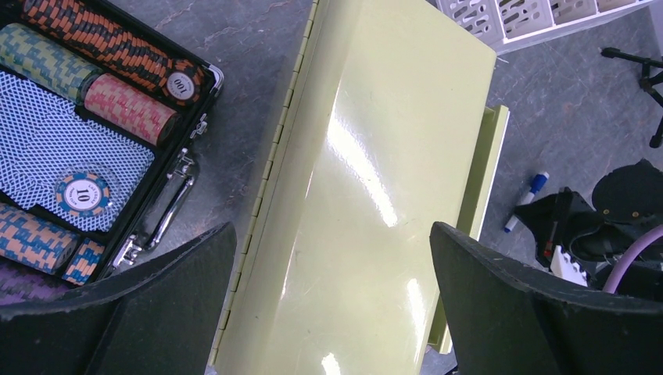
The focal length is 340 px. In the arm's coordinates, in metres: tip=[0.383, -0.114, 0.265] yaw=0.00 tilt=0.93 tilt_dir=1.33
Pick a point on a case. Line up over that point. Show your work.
Case: pixel (173, 164)
Where the gripper would land: (305, 221)
Error right in the image: about -0.096 m
Error up in the image: about 0.047 m
Image right, in the arm's axes = (cos(yaw), sin(yaw)) = (cos(0.00), sin(0.00)) = (1.000, 0.000)
Image up, in the arm's axes = (-sin(yaw), cos(yaw)) = (0.000, 1.000)
Move = error right * image right + error up * image up = -0.096 * (1.000, 0.000) + 0.047 * (0.000, 1.000) = (-0.096, 0.047) m
Target = tip + move = (0.383, -0.114) + (-0.096, 0.047) = (0.287, -0.067) m
Distance to move = sqrt((-0.096)^2 + 0.047^2) = 0.107 m
Lined up before moving (within 0.02 m)? 0.107 >= 0.02, so no
